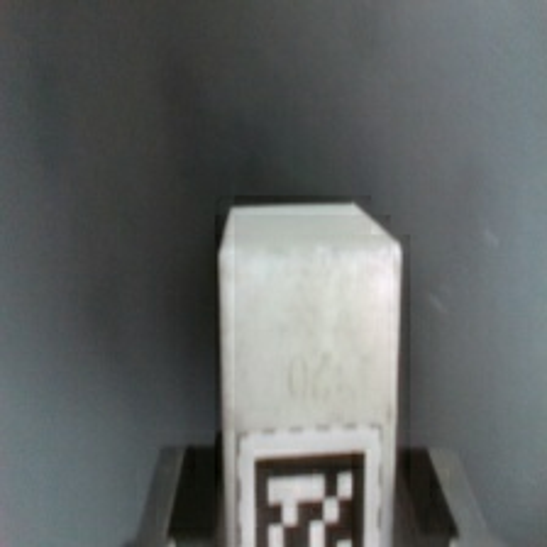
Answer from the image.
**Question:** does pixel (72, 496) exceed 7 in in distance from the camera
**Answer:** no

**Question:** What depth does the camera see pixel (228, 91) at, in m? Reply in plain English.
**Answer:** The estimated depth of pixel (228, 91) from the camera is 0.088 m.

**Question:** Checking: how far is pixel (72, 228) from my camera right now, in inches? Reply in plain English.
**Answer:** The depth of pixel (72, 228) is 3.5 in.

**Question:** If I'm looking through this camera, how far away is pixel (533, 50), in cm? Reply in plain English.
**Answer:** In this image, the depth of pixel (533, 50) is roughly 8.9 cm.

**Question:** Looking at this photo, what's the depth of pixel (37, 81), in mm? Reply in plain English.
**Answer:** Relative to the camera, pixel (37, 81) sits at a depth of 86 mm.

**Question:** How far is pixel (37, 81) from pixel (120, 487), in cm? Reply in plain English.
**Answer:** As the crow flies, pixel (37, 81) to pixel (120, 487) is 5.8 cm.

